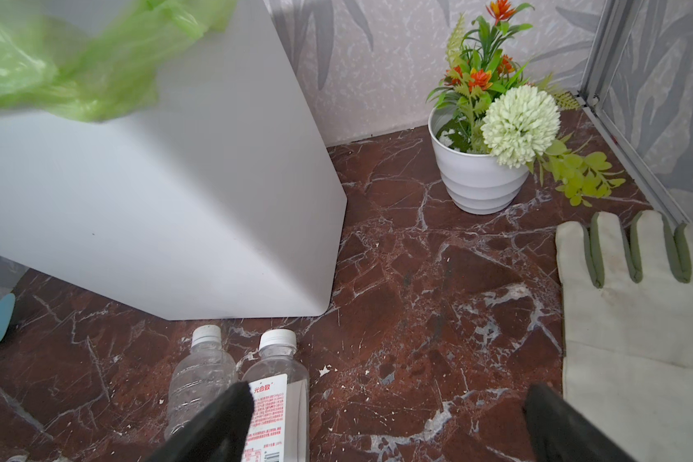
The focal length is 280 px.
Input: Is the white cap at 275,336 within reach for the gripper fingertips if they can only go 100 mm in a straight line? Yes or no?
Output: No.
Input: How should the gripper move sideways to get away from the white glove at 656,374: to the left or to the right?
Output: left
